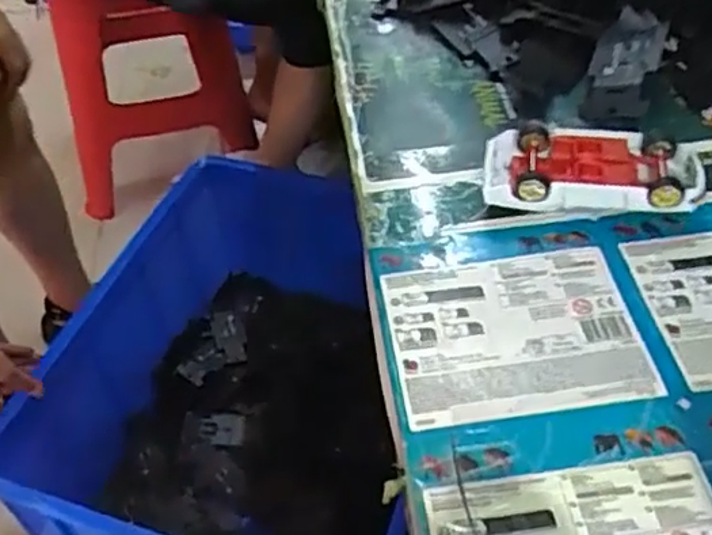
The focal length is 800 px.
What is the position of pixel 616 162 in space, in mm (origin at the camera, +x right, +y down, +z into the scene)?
(161, -65, 496)

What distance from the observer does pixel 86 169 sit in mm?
1466

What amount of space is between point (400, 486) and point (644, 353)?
15.0 centimetres

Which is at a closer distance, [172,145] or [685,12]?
[685,12]

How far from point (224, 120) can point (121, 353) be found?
0.525 meters

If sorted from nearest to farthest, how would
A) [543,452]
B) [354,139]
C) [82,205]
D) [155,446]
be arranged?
[543,452], [354,139], [155,446], [82,205]

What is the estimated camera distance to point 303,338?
1.278 meters

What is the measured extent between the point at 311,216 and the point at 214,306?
0.213 m

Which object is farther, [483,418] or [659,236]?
[659,236]

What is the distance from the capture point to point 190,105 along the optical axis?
58.17 inches

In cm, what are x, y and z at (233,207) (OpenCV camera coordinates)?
(-19.3, -9.5, 126.7)

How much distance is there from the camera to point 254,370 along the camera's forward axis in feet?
4.070

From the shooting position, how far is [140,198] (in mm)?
1630

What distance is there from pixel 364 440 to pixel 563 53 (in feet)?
2.336

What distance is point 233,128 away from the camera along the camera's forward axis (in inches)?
60.28

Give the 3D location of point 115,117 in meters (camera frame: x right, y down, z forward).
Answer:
(-0.424, -0.265, 1.418)

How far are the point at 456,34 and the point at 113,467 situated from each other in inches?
31.73

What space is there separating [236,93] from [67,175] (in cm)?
34.5

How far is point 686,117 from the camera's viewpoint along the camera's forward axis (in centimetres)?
56.5

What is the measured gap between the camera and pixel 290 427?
119.1 cm

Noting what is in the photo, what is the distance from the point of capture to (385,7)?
691 millimetres

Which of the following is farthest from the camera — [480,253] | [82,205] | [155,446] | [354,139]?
[82,205]

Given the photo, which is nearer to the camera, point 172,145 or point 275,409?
point 275,409
